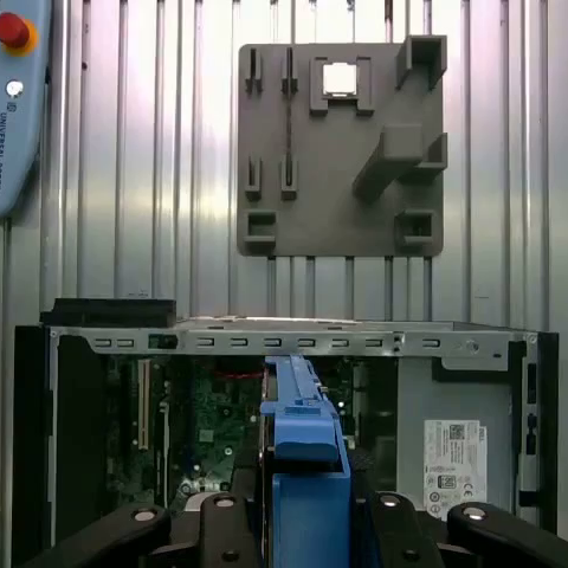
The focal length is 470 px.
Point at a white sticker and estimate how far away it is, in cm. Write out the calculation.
Location: (453, 443)
Edges: (424, 470), (485, 470)
Size in the image = 485 - 424 = 61 px
Real size ≈ 4.2 cm
Distance = focal length × real size / size in the image = 470 × 4.2 / 61 = 32.4 cm
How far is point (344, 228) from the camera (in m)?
0.476
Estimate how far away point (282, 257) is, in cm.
48.2
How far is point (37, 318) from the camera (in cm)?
49.0
